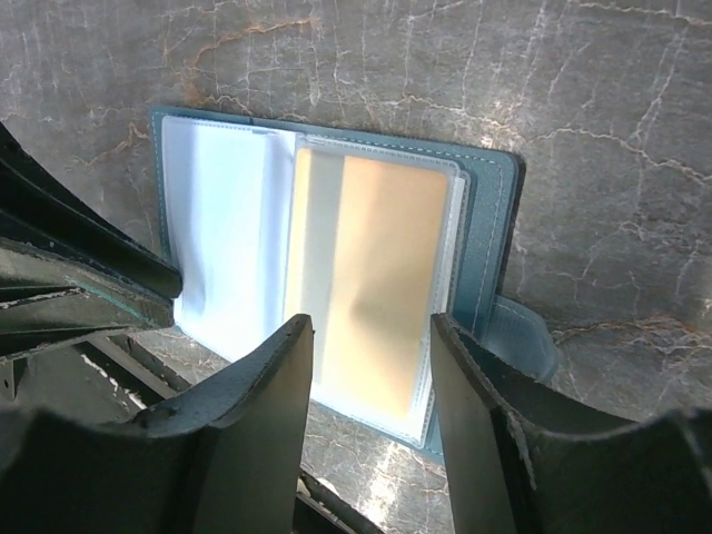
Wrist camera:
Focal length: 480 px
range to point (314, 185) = 0.164 m
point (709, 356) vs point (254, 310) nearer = point (709, 356)
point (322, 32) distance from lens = 0.161 m
